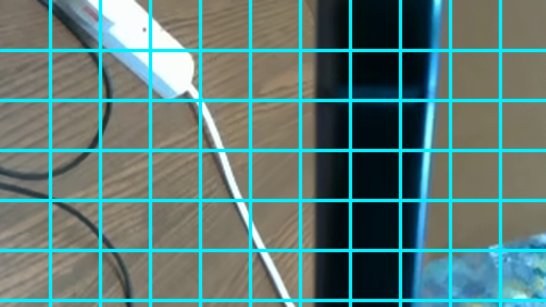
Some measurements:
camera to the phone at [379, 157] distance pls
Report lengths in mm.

About 50 mm

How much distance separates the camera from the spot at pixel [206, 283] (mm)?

About 610 mm

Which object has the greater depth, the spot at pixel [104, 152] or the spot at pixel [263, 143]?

The spot at pixel [263, 143]

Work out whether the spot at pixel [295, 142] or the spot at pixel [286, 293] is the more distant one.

The spot at pixel [295, 142]

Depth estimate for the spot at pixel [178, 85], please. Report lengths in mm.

About 644 mm

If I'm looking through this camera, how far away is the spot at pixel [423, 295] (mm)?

About 1113 mm

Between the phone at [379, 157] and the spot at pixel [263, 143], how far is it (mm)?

About 718 mm

